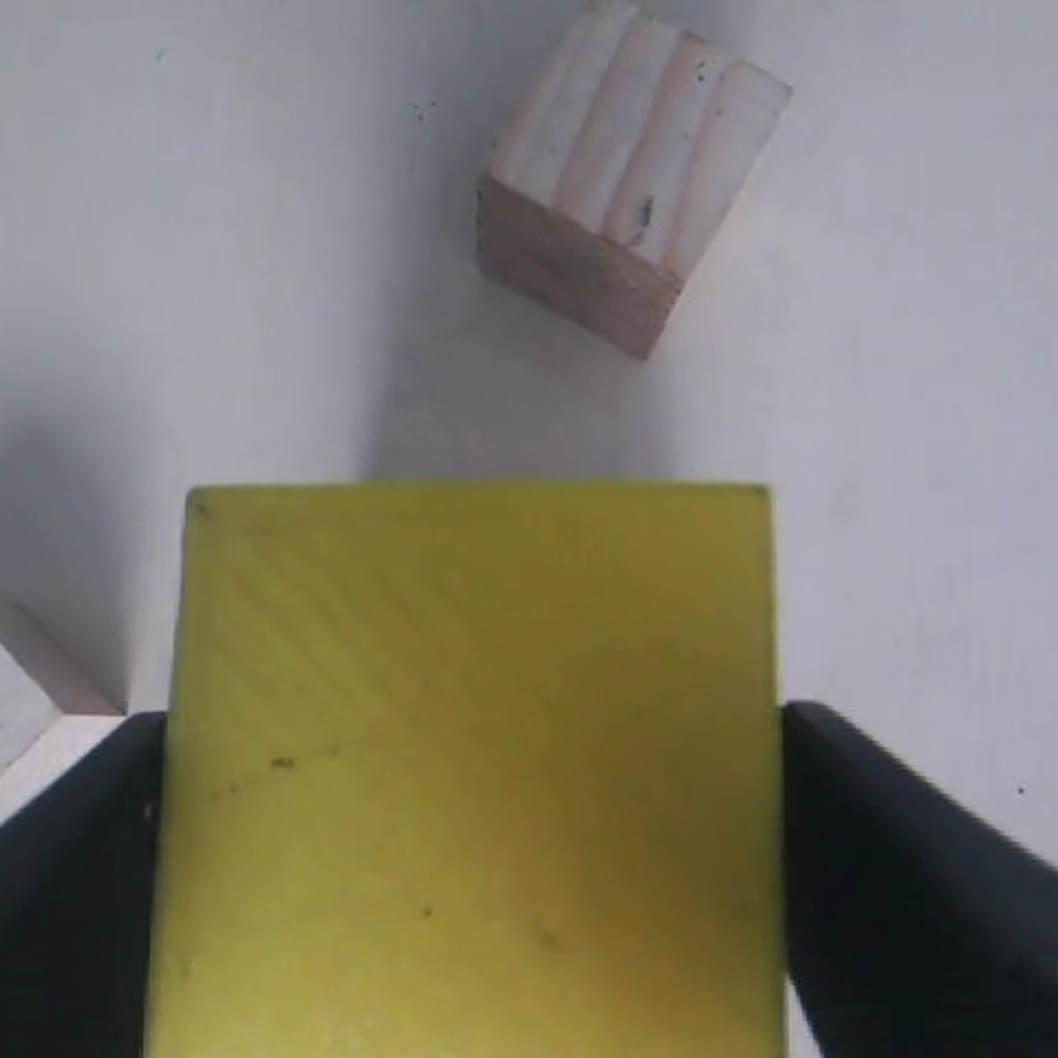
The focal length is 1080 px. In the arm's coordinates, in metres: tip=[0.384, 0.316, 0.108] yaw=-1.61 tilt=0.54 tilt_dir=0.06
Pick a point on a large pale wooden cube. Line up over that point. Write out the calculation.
Large pale wooden cube: at (627, 155)
Going straight down, the gripper lands at: (478, 789)
Error right in the picture: about 0.026 m
Error up in the picture: about 0.121 m
Picture right, in the arm's axes = (cos(yaw), sin(yaw)) = (cos(-1.61), sin(-1.61)) = (-0.039, -0.999)
Picture up, in the arm's axes = (-sin(yaw), cos(yaw)) = (0.999, -0.039)
Move = error right * picture right + error up * picture up = 0.026 * (-0.039, -0.999) + 0.121 * (0.999, -0.039) = (0.120, -0.031) m
New position = tip + move = (0.384, 0.316) + (0.120, -0.031) = (0.504, 0.285) m
Length of the move = sqrt(0.120^2 + (-0.031)^2) = 0.124 m
Lined up before moving (within 0.02 m)? 0.124 >= 0.02, so no
